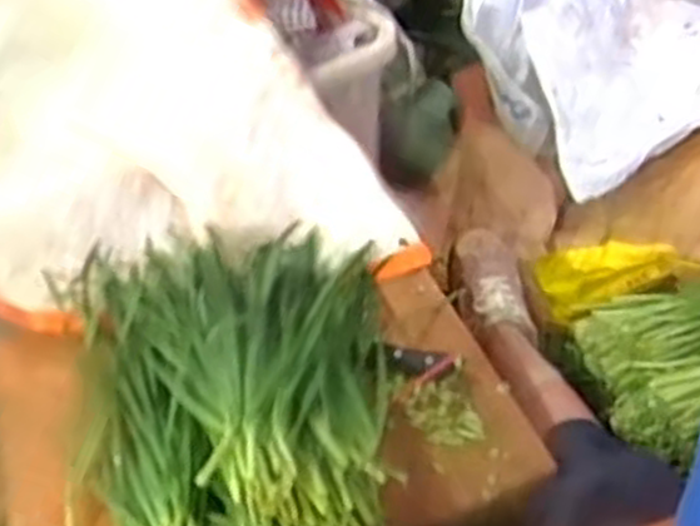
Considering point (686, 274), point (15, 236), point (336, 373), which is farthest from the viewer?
point (686, 274)

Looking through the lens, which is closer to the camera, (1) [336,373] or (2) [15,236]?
(1) [336,373]

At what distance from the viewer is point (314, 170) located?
1096 mm

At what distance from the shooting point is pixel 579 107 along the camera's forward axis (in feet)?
4.959

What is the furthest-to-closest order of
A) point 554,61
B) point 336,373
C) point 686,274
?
point 554,61, point 686,274, point 336,373

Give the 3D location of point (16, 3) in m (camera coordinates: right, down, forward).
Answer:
(-0.472, -0.370, 1.408)

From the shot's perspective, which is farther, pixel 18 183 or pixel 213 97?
pixel 18 183

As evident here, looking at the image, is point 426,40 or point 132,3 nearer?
point 132,3

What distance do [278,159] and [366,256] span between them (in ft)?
0.488

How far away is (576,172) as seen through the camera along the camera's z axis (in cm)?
147.9

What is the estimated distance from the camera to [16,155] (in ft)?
4.311

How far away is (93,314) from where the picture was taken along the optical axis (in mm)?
1023

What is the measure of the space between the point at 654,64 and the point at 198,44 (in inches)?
31.11

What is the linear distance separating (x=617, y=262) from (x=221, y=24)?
0.569 meters

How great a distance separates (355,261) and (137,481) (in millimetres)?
355

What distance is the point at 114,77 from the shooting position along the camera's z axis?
1.247m

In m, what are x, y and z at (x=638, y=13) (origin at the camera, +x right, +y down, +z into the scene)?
(0.489, -0.424, 1.606)

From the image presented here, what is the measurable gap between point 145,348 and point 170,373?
2.13 inches

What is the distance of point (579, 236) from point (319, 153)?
53.6 centimetres

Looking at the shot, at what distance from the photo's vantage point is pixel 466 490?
0.842 meters

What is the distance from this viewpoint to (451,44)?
1.670 meters

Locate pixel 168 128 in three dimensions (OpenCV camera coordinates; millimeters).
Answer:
(-217, -162, 1187)

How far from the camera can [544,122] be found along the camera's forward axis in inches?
61.62
